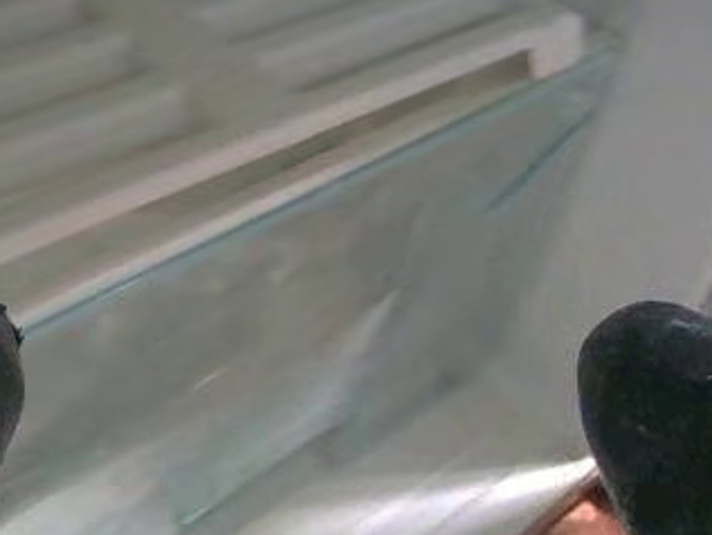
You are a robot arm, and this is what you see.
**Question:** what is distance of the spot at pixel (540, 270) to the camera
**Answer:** Depth: 50.8 centimetres.

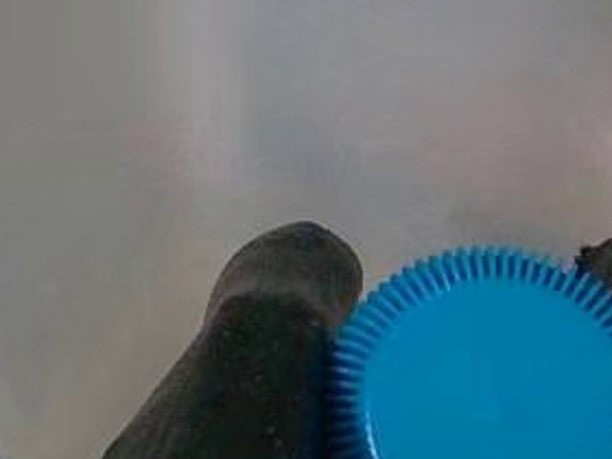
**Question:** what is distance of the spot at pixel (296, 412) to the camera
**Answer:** Depth: 6.7 centimetres.

